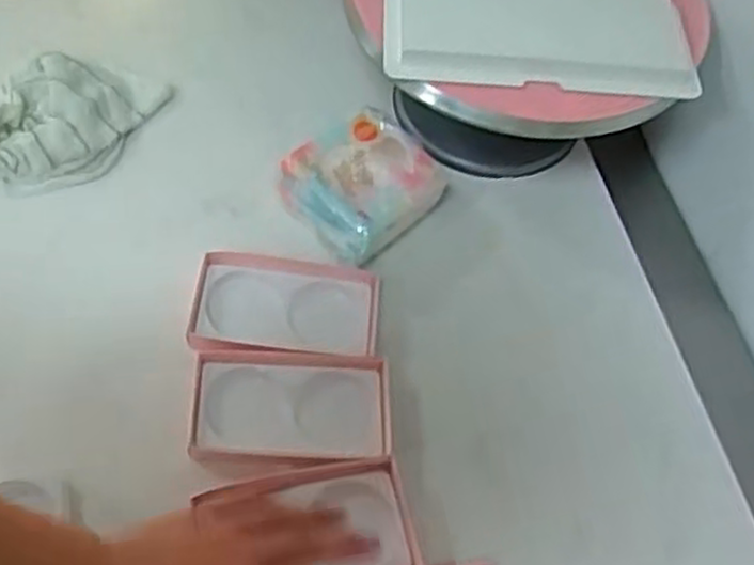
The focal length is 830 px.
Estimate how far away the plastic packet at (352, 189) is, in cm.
70.9
